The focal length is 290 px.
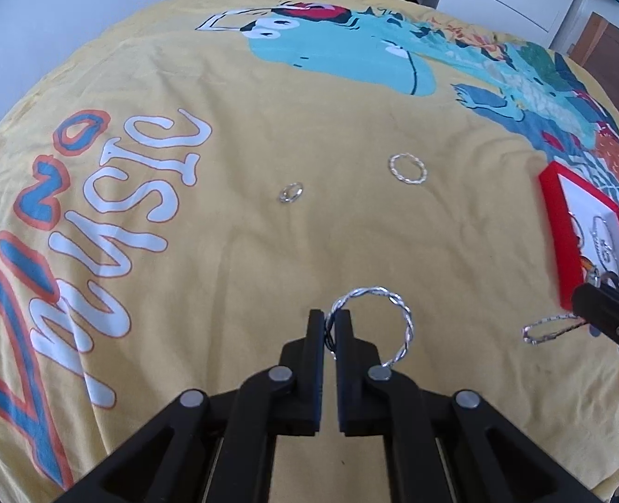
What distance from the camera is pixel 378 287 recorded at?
0.672 feet

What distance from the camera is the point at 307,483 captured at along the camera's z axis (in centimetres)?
13.0

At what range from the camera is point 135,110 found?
0.865 ft

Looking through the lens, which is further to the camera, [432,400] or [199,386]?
[199,386]

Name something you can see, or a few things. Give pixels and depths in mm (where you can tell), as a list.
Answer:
- twisted silver bangle (392, 306)
- small ring (290, 193)
- bedspread (241, 255): 203 mm
- watch (549, 330): 195 mm
- red jewelry box (549, 203): 266 mm

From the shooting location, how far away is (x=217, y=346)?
0.551ft

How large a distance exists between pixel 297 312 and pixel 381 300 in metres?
0.061

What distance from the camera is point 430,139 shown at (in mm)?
294

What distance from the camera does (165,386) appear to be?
0.148 meters

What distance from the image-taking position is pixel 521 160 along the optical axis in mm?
304

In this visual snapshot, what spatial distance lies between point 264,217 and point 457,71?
0.500 metres

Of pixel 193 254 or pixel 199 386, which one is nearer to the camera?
pixel 199 386

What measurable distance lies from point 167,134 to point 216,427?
0.916 ft

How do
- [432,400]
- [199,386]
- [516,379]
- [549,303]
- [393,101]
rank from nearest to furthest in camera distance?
[432,400] < [199,386] < [516,379] < [549,303] < [393,101]

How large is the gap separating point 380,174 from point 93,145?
313 millimetres

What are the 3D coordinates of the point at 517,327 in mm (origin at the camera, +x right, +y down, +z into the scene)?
(182, 69, 197)

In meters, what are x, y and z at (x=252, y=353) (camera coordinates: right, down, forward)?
(-0.037, 0.064, 0.169)

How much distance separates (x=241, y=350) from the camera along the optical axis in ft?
0.554
